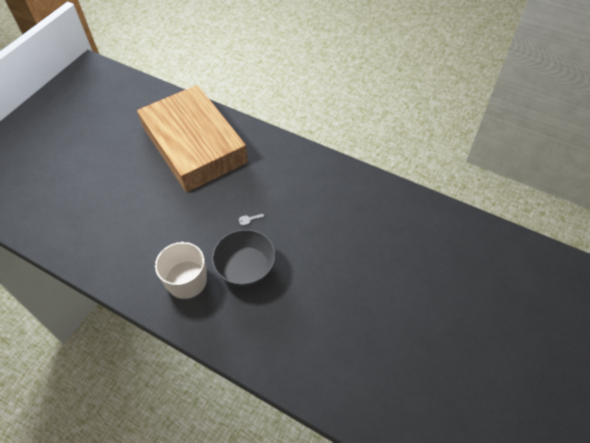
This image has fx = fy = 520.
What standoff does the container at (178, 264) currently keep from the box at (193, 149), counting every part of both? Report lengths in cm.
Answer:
around 17 cm
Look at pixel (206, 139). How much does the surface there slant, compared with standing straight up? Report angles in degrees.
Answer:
around 90 deg
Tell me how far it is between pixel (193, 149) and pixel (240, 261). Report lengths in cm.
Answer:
around 28 cm
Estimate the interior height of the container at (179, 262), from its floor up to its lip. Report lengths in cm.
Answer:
around 6 cm
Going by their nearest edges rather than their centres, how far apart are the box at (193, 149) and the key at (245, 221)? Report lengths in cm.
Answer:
around 12 cm
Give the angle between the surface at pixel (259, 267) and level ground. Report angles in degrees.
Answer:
around 0 deg
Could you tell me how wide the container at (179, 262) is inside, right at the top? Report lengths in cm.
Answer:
around 8 cm
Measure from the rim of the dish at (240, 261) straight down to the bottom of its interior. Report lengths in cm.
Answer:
around 4 cm
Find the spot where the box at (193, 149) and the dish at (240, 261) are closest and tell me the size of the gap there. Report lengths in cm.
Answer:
around 17 cm
